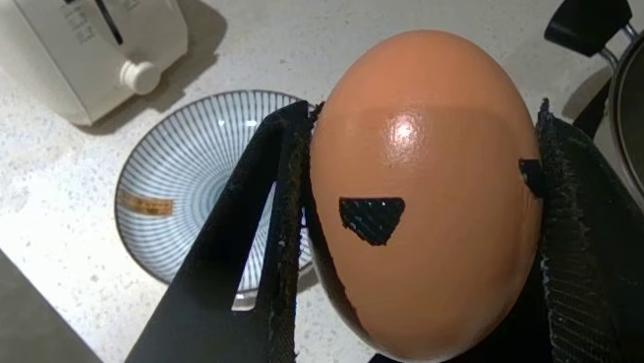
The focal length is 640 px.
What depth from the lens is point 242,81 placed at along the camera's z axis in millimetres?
579

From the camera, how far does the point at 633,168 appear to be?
343mm

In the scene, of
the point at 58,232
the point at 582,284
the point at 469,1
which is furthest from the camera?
the point at 469,1

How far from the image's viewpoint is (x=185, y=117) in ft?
1.717

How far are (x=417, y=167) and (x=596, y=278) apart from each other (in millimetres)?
28

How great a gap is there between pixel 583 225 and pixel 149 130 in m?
0.462

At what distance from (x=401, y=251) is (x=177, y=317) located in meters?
0.034

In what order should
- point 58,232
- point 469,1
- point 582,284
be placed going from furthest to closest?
1. point 469,1
2. point 58,232
3. point 582,284

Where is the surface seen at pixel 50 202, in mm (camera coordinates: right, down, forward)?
(-217, 16, 524)

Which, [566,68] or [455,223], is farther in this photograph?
[566,68]

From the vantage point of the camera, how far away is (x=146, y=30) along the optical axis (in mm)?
520

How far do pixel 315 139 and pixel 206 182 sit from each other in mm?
412

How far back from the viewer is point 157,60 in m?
0.545

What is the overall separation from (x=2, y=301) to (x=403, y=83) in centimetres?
147.6

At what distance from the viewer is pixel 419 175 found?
0.091 m

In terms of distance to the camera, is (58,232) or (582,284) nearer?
(582,284)

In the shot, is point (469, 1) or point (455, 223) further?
point (469, 1)

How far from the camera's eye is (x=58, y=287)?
481 millimetres

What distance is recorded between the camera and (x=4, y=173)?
543 mm

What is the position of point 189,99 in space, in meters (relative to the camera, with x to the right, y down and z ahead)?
(-0.117, -0.073, 0.569)

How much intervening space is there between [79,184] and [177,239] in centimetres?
11.0

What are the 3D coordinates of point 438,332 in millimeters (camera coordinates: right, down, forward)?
(19, 24, 102)

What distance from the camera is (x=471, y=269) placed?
95 mm
